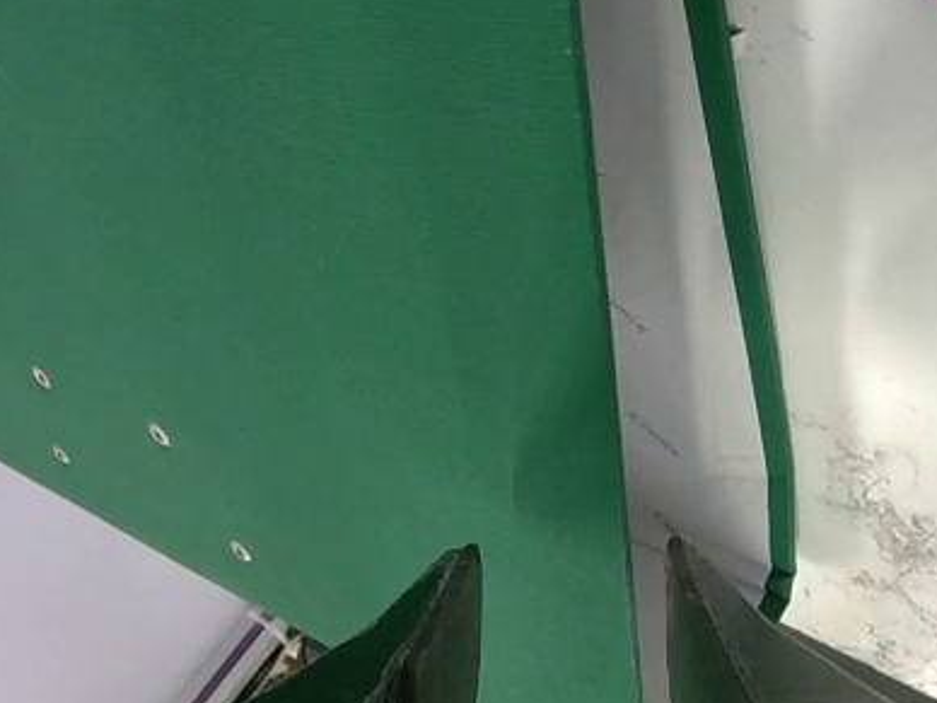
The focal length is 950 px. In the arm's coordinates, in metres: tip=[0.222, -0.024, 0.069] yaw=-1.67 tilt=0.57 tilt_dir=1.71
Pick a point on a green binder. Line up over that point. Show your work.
Green binder: pixel (230, 182)
Spot straight below the gripper: (743, 315)
Offset right in the picture ≈ -0.088 m
Offset up in the picture ≈ 0.018 m
Picture right, in the arm's axes = (cos(yaw), sin(yaw)) = (cos(-1.67), sin(-1.67)) = (-0.099, -0.995)
Picture up, in the arm's axes = (-sin(yaw), cos(yaw)) = (0.995, -0.099)
Move = offset right × picture right + offset up × picture up = -0.088 × (-0.099, -0.995) + 0.018 × (0.995, -0.099) = (0.027, 0.086) m
Target = tip + move = (0.222, -0.024) + (0.027, 0.086) = (0.249, 0.062) m
Distance to move = √(0.027² + 0.086²) = 0.090 m
Lined up before the move (within 0.02 m)? 0.090 ≥ 0.02, so no
